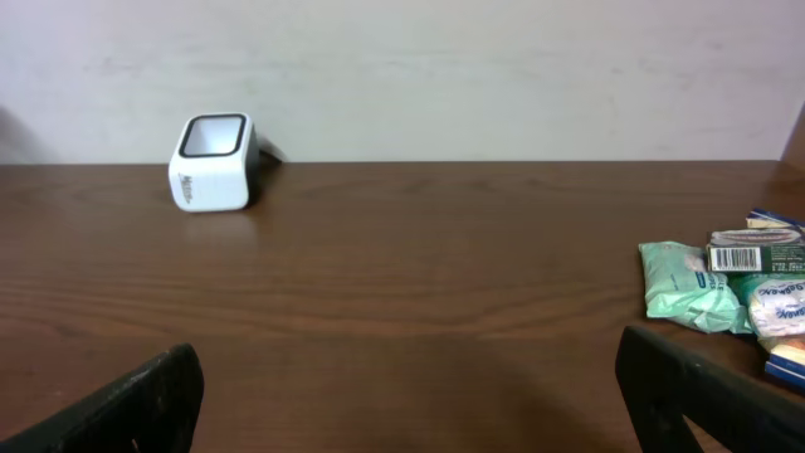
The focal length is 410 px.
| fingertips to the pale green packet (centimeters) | 32 |
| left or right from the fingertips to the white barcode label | right |
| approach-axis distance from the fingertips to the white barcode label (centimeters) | 22 |
